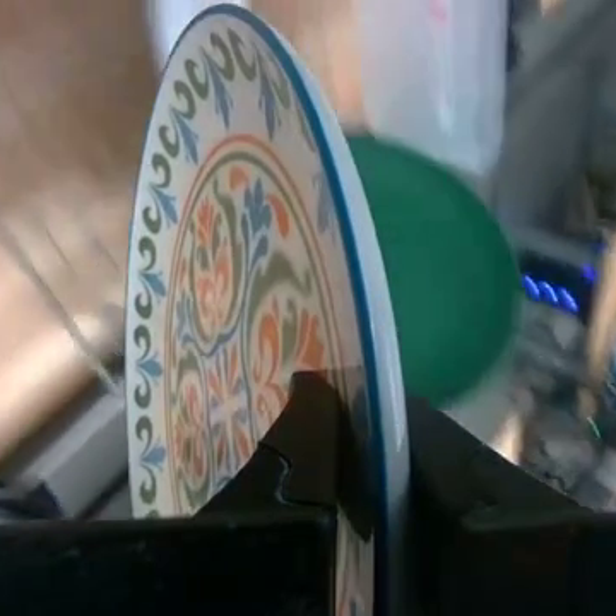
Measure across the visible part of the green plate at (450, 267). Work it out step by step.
True size ~ 18.0 cm
Edges: (422, 157), (474, 385)
Size in the image = sqrt((474 - 422)**2 + (385 - 157)**2) = 234 px
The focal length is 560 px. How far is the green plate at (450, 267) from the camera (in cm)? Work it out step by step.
Distance from the camera = focal length * true size / size in the image = 560 * 18.0 / 234 = 43.1 cm
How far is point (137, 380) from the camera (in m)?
0.22
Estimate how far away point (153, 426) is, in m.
0.22
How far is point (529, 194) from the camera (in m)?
3.22
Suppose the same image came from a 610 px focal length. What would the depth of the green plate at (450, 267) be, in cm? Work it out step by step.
Distance from the camera = focal length * true size / size in the image = 610 * 18.0 / 234 = 46.9 cm
